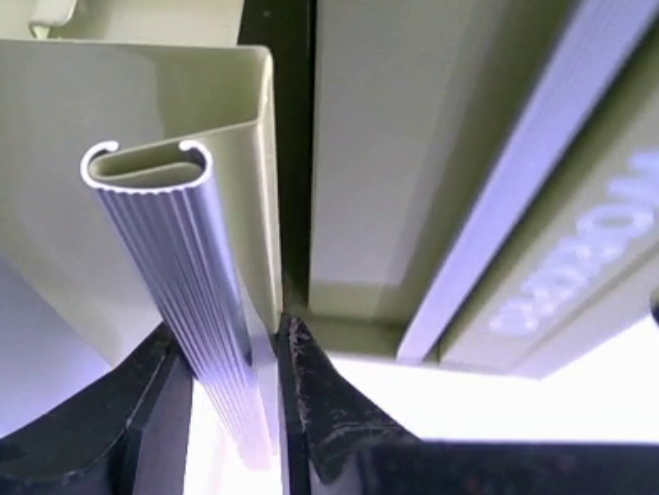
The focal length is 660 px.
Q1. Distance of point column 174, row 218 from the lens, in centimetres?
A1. 8.0 cm

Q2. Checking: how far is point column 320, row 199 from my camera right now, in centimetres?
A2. 20.8 cm

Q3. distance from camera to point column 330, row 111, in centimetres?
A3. 16.3 cm

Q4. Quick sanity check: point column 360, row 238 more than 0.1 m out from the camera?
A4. yes

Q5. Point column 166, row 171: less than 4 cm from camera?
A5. no

